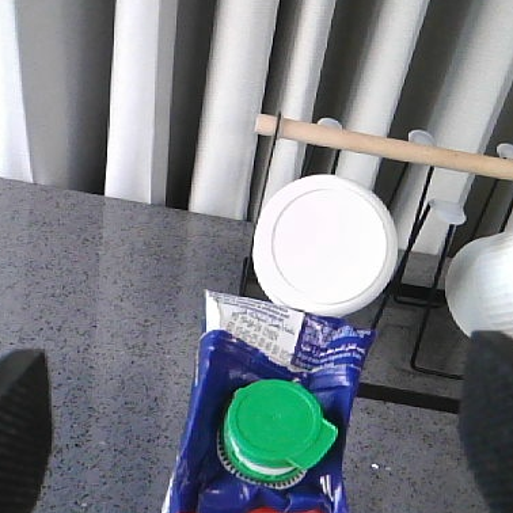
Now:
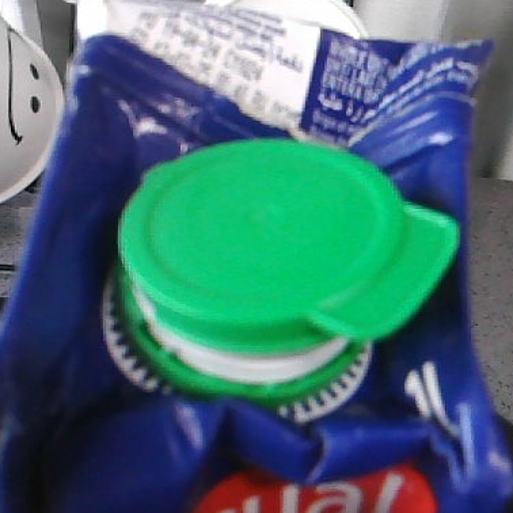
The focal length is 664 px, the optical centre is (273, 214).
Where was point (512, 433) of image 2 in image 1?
on the gripper
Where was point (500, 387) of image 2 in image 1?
out of view
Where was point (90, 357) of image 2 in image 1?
on the gripper
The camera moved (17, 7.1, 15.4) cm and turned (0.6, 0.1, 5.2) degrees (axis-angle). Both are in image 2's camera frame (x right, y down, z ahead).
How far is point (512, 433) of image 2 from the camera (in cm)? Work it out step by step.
Same point in image 1: it moves with the camera, so can't triangulate
Estimated depth ≈ 7.8 cm
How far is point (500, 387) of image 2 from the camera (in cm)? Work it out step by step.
Same point in image 1: out of view, so can't triangulate
Estimated depth ≈ 33.6 cm
